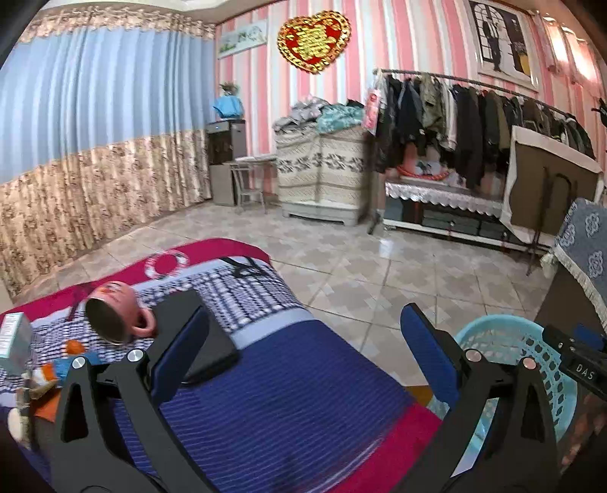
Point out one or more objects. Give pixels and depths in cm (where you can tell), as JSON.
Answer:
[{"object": "small box", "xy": [15, 338]}, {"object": "black phone", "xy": [216, 349], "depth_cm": 22.2}, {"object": "pink mug", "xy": [114, 311], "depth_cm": 20.4}, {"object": "blue striped bedspread", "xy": [288, 383], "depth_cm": 20.1}]

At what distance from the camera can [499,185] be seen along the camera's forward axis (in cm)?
151.6

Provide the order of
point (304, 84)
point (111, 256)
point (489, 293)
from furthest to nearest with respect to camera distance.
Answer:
point (304, 84) → point (111, 256) → point (489, 293)

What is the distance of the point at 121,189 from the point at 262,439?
2514 millimetres

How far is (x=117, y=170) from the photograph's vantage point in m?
1.681

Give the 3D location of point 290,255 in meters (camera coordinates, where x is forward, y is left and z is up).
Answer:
(1.517, 0.083, -0.086)

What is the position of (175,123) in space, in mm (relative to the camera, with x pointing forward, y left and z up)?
(2097, 1429, 1327)

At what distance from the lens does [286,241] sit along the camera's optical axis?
5.626 ft

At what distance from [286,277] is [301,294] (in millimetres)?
175

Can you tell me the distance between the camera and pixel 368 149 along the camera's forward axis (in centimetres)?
175.3

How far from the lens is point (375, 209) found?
207.9cm

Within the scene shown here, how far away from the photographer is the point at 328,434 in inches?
5.87

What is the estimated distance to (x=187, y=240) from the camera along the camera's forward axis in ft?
5.806

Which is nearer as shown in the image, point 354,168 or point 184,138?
point 354,168

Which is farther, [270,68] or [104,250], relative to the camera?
[270,68]

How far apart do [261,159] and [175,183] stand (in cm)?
108.3

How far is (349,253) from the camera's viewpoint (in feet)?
5.013

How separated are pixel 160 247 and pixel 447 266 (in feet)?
6.999
